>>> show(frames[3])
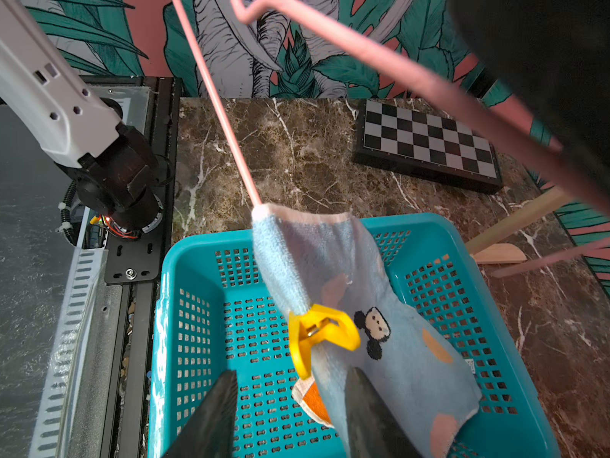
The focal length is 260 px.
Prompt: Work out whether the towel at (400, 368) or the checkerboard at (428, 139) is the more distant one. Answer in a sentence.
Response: The checkerboard is further.

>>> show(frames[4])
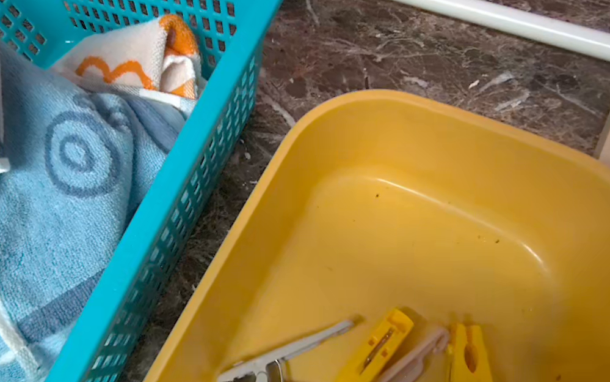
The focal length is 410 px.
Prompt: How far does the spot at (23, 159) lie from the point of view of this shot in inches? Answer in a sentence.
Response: I'd say 7.2 inches.

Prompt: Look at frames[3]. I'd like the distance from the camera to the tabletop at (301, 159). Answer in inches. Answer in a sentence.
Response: It's about 19.1 inches away.

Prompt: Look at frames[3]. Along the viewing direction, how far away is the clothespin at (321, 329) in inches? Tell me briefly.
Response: Somewhere near 4.6 inches.

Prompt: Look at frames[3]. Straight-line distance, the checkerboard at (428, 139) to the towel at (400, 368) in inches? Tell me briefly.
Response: Estimated: 16.4 inches.

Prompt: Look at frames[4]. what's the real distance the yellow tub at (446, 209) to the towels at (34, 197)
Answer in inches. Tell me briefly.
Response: Roughly 8.7 inches.

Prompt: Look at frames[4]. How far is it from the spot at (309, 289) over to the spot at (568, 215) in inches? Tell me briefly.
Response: Close to 5.0 inches.

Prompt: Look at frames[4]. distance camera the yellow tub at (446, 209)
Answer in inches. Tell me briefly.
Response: Depth: 9.9 inches.

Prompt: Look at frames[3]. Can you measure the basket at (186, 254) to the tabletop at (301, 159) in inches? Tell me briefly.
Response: 11.4 inches

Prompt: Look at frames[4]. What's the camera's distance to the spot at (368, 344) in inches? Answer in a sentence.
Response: Its depth is about 8.4 inches.

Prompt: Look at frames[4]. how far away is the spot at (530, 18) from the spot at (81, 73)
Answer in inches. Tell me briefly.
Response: Straight line: 10.7 inches.

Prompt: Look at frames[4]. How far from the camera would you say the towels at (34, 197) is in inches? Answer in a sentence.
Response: The depth is 7.1 inches.

